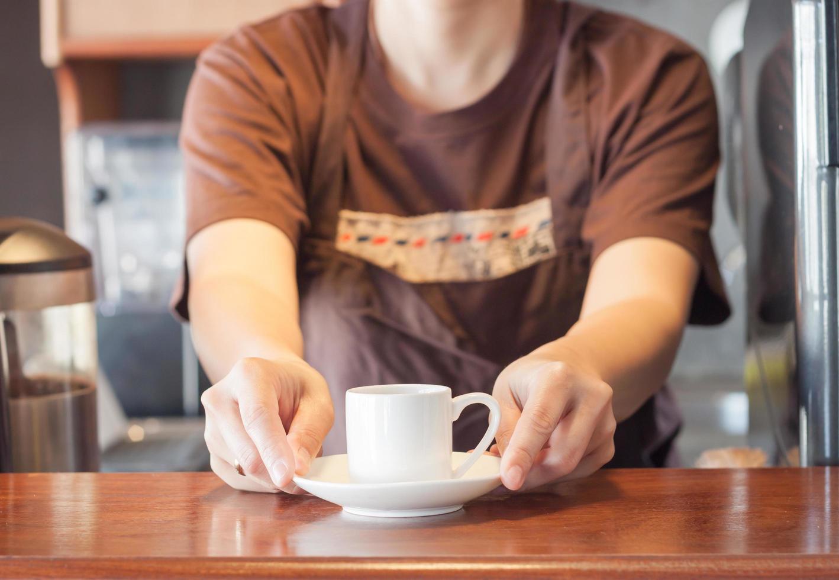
The white saucer is bigger or the white coffee cup is bigger? the white saucer
How wide do my fingers need to spread to hold the white coffee cup? approximately 2.3 inches
How far away does the white coffee cup sit from the point where this was shot? approximately 32.9 inches
